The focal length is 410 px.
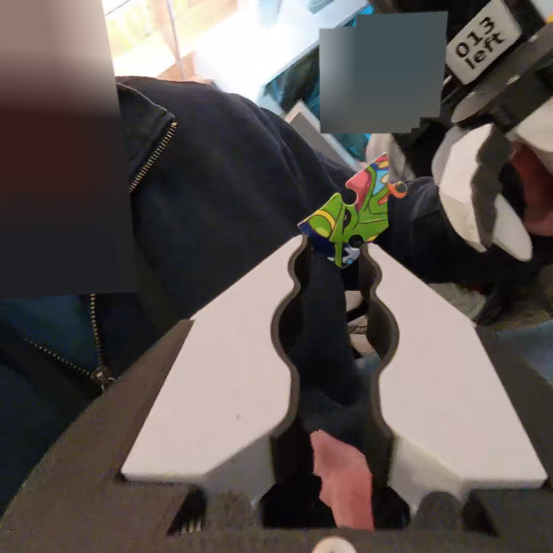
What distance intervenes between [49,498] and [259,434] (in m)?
0.031

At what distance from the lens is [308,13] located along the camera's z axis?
4773 mm

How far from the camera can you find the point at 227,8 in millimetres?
4615

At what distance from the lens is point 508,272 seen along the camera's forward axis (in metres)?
0.330

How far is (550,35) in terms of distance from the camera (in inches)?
7.69

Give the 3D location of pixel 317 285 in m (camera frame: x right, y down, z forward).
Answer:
(0.037, 0.008, 0.331)

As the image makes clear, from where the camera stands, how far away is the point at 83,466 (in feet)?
0.226

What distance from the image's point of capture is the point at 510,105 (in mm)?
201

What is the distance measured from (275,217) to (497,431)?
0.956ft

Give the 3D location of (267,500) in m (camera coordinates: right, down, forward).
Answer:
(-0.003, 0.135, 0.246)

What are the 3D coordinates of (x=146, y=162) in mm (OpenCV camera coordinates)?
(-91, -83, 317)

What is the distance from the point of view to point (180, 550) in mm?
52

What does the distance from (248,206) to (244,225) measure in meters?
0.017

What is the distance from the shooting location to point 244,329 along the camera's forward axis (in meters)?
0.094

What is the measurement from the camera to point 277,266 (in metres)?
0.116
